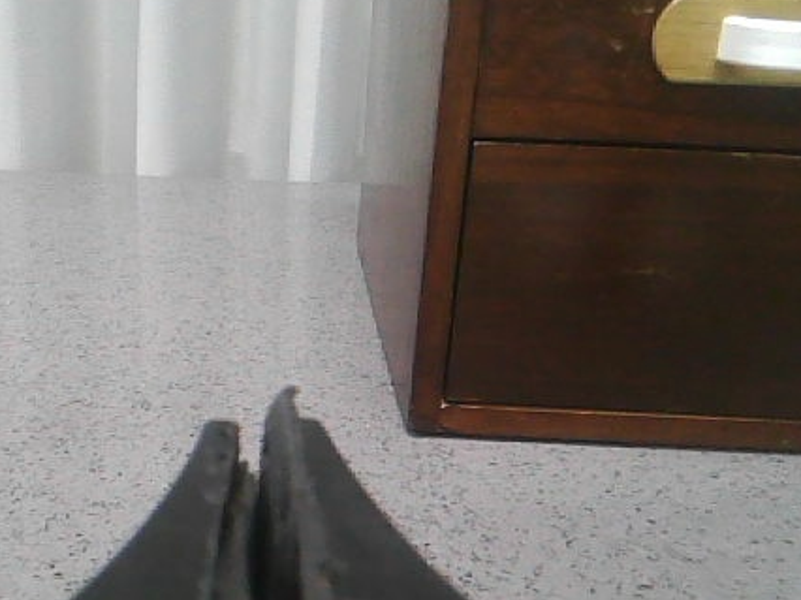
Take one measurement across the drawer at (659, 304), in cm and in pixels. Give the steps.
Real span ≈ 9.9 cm
Opposite edges: (654, 412), (667, 151)
Span in the image = √((667 − 654)² + (412 − 151)²) = 261 px
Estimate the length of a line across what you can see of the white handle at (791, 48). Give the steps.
Real span ≈ 1.5 cm
Opposite edges: (790, 71), (794, 20)
Span in the image = √((794 − 790)² + (71 − 20)²) = 51 px
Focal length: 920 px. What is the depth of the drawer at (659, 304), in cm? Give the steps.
Depth = focal length × real span ÷ span in the image = 920 × 9.9 ÷ 261 = 34.9 cm
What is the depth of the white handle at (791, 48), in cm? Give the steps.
Depth = focal length × real span ÷ span in the image = 920 × 1.5 ÷ 51 = 27.1 cm
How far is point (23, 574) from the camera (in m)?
0.27
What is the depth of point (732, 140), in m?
0.32
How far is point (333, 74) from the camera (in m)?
0.76
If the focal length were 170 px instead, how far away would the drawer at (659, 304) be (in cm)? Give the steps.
Depth = focal length × real span ÷ span in the image = 170 × 9.9 ÷ 261 = 6.4 cm
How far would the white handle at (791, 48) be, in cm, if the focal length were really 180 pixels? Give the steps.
Depth = focal length × real span ÷ span in the image = 180 × 1.5 ÷ 51 = 5.3 cm
